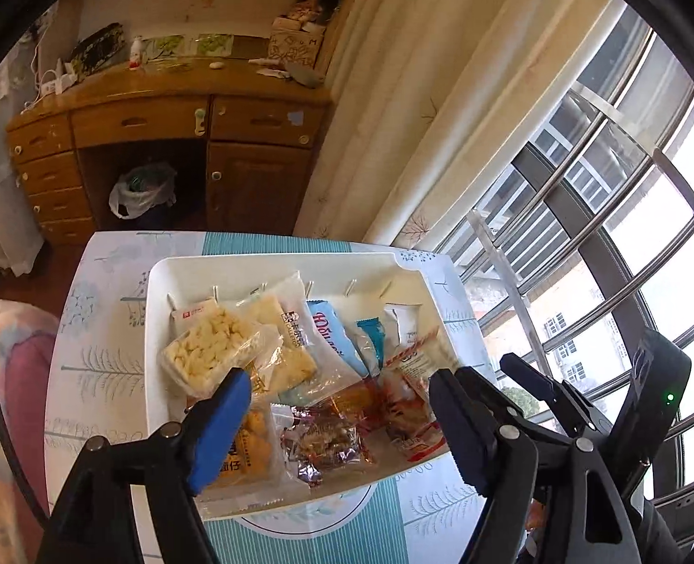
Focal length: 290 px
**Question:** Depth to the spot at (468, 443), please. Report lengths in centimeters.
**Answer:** Roughly 7.9 centimeters

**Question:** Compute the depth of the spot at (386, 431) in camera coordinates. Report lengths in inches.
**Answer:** Roughly 11.3 inches

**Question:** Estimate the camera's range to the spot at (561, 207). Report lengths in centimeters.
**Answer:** Roughly 39.8 centimeters

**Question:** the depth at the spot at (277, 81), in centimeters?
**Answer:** Roughly 73.6 centimeters

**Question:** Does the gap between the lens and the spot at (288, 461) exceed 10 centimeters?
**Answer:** Yes

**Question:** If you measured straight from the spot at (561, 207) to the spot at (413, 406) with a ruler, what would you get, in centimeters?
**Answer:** Roughly 43.6 centimeters

